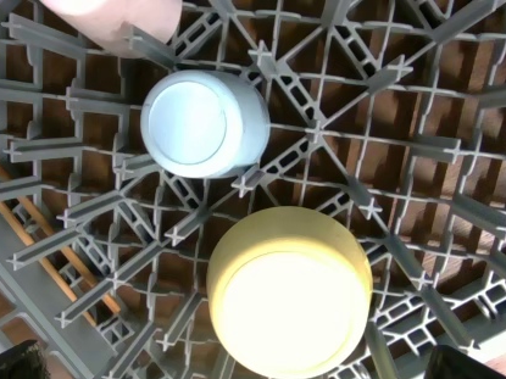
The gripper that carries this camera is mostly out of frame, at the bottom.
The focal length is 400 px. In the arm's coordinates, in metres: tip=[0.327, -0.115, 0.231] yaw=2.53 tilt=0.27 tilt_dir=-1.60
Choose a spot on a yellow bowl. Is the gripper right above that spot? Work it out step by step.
Yellow bowl: at (290, 282)
Where the gripper would land: (274, 221)
Error right in the image ≈ 0.012 m
Error up in the image ≈ -0.033 m
Image right, in the arm's axes = (cos(yaw), sin(yaw)) = (cos(2.53), sin(2.53)) = (-0.819, 0.574)
Image up, in the arm's axes = (-sin(yaw), cos(yaw)) = (-0.574, -0.819)
Move = error right · image right + error up · image up = 0.012 · (-0.819, 0.574) + (-0.033) · (-0.574, -0.819) = (0.009, 0.034) m
Target = tip + move = (0.327, -0.115) + (0.009, 0.034) = (0.336, -0.081) m
Length of the move = √(0.009² + 0.034²) = 0.035 m
Lined up (within 0.02 m)? 0.035 ≥ 0.02, so no
